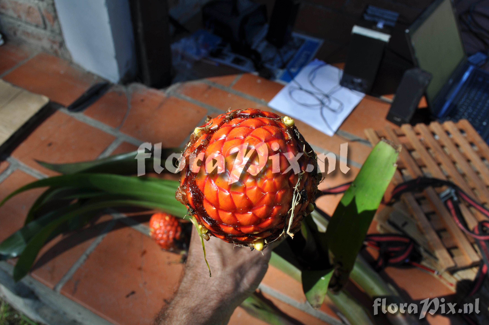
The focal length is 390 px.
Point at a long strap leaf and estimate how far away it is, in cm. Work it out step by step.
Location: (58, 222)
Endpoints: (19, 255), (182, 205)
Size in the image = √((182 - 19)² + (255 - 205)²) = 170 px
Physical size ≈ 31.1 cm
Depth = focal length × physical size / size in the image = 390 × 31.1 / 170 = 71.3 cm
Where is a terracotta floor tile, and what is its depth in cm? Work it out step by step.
Location: (61, 142)
Endpoints: (13, 150), (113, 136)
Size in the image = √((113 - 13)² + (150 - 136)²) = 101 px
Physical size ≈ 25.5 cm
Depth = focal length × physical size / size in the image = 390 × 25.5 / 101 = 98.5 cm
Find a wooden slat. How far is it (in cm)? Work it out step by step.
Location: (432, 192)
Endpoints: (402, 127), (472, 262)
Size in the image = √((472 - 402)² + (262 - 127)²) = 152 px
Physical size ≈ 33.8 cm
Depth = focal length × physical size / size in the image = 390 × 33.8 / 152 = 86.7 cm
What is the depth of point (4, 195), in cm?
88.5
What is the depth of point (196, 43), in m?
1.29
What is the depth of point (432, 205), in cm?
86.7
